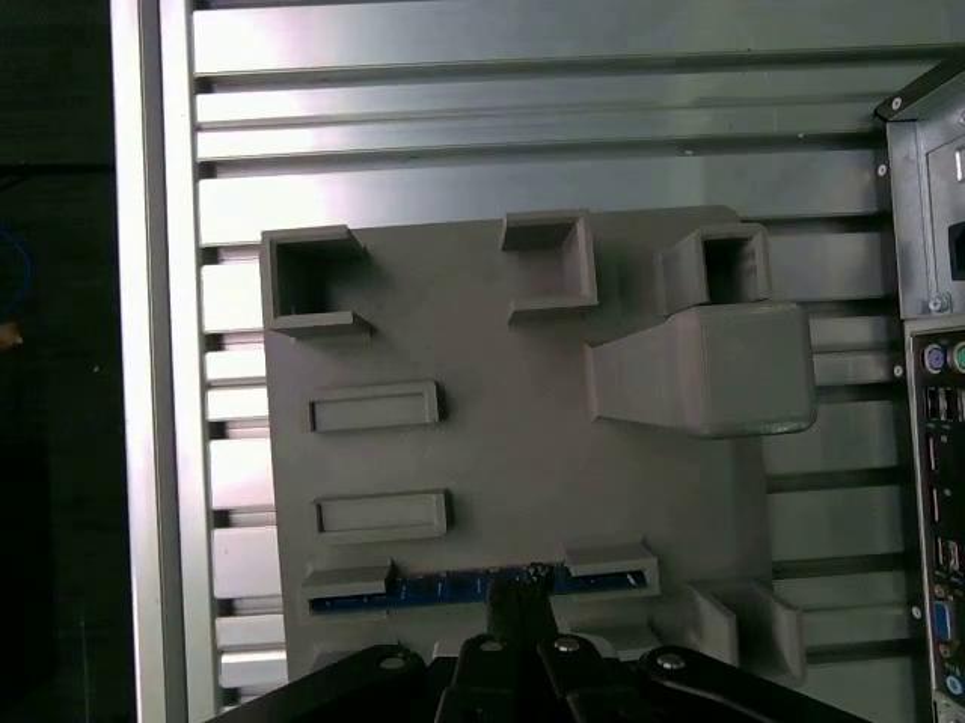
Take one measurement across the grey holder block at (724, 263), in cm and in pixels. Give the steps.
Physical size ~ 4.7 cm
Endpoints: (656, 275), (768, 257)
Size in pixels = sqrt((768 - 656)**2 + (275 - 257)**2) = 113 px
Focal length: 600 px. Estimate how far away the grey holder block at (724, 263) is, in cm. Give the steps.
Distance = focal length * physical size / size in pixels = 600 * 4.7 / 113 = 25.0 cm
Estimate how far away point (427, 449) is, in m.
0.262
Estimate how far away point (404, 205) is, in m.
0.271
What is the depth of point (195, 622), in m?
0.264
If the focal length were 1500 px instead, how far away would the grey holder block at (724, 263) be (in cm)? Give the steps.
Distance = focal length * physical size / size in pixels = 1500 * 4.7 / 113 = 62.4 cm
